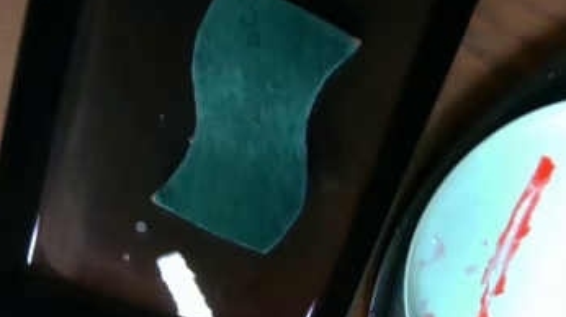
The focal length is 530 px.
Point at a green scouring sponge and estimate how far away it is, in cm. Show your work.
Location: (272, 51)
Edge pixels: (211, 231), (289, 4)
Size in pixels = √((289 − 211)² + (231 − 4)²) = 240 px
True size ≈ 11.3 cm
Depth = focal length × true size / size in pixels = 530 × 11.3 / 240 = 25.0 cm
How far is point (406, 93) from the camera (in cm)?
27.6
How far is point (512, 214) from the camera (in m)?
0.284
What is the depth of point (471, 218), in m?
0.285
